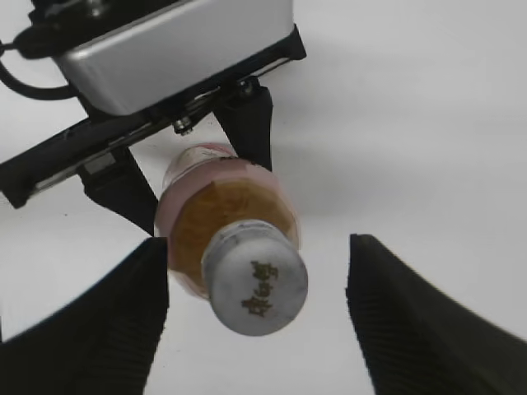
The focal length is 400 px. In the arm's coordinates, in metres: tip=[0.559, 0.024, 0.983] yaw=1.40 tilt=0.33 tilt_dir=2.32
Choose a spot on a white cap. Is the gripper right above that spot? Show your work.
White cap: at (255, 273)
Where the gripper would land: (261, 267)
Error right in the picture ≈ -0.004 m
Error up in the picture ≈ 0.001 m
Picture right, in the arm's axes = (cos(yaw), sin(yaw)) = (cos(1.40), sin(1.40)) = (0.170, 0.985)
Picture up, in the arm's axes = (-sin(yaw), cos(yaw)) = (-0.985, 0.170)
Move = error right · picture right + error up · picture up = -0.004 · (0.170, 0.985) + 0.001 · (-0.985, 0.170) = (-0.002, -0.004) m
New position = tip + move = (0.559, 0.024) + (-0.002, -0.004) = (0.557, 0.020) m
Length of the move = √((-0.002)² + (-0.004)²) = 0.004 m
Lined up (within 0.02 m)? 0.004 < 0.02, so yes
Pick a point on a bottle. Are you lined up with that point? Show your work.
Bottle: at (226, 217)
Where the gripper would land: (261, 267)
Error right in the picture ≈ -0.006 m
Error up in the picture ≈ 0.008 m
Picture right, in the arm's axes = (cos(yaw), sin(yaw)) = (cos(1.40), sin(1.40)) = (0.170, 0.985)
Picture up, in the arm's axes = (-sin(yaw), cos(yaw)) = (-0.985, 0.170)
Move = error right · picture right + error up · picture up = -0.006 · (0.170, 0.985) + 0.008 · (-0.985, 0.170) = (-0.009, -0.005) m
New position = tip + move = (0.559, 0.024) + (-0.009, -0.005) = (0.550, 0.019) m
Length of the move = √((-0.009)² + (-0.005)²) = 0.010 m
Lined up (within 0.02 m)? 0.010 < 0.02, so yes
